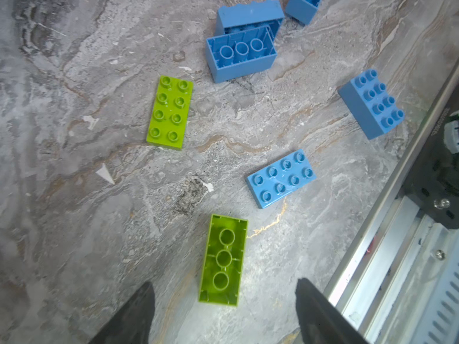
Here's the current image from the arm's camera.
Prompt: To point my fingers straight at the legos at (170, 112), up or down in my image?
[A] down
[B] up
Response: B

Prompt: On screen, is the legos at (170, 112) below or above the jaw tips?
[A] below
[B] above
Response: B

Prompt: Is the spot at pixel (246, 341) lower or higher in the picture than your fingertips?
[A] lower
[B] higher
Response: A

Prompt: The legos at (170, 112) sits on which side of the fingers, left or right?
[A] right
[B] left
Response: B

